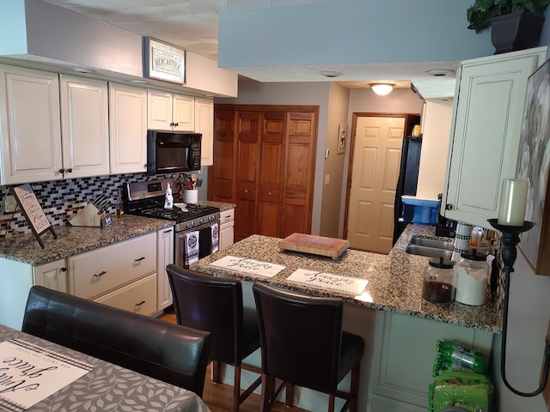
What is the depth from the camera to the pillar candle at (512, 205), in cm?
87.7
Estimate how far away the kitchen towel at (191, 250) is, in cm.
370.7
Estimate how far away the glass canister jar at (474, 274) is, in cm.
192.5
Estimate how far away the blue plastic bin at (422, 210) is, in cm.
379.9
